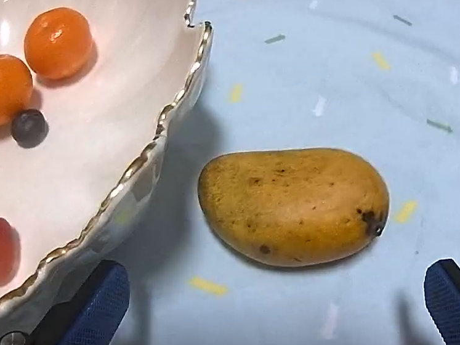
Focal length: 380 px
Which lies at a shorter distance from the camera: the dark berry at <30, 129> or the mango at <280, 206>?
the mango
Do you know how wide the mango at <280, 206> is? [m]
around 0.045 metres
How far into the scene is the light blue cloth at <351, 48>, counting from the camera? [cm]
around 23.6 centimetres
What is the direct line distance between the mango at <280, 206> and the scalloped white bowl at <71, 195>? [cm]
around 9.9 centimetres
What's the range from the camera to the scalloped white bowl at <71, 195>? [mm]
around 155 millimetres
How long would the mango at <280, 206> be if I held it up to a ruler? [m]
around 0.070 metres
